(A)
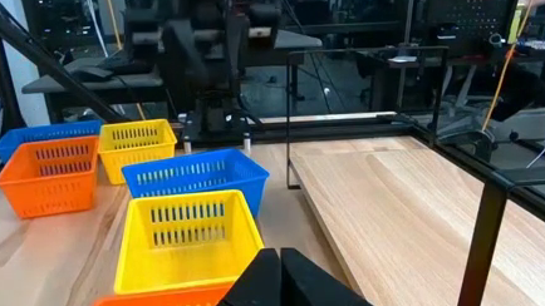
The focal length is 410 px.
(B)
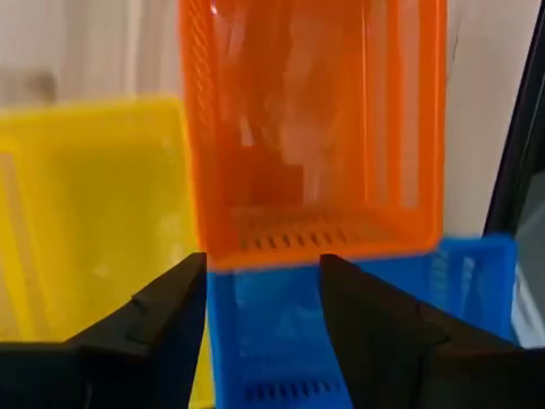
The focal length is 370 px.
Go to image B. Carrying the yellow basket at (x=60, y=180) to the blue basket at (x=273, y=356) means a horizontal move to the right in the frame.
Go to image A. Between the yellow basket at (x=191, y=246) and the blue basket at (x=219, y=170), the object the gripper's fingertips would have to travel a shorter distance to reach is the yellow basket.
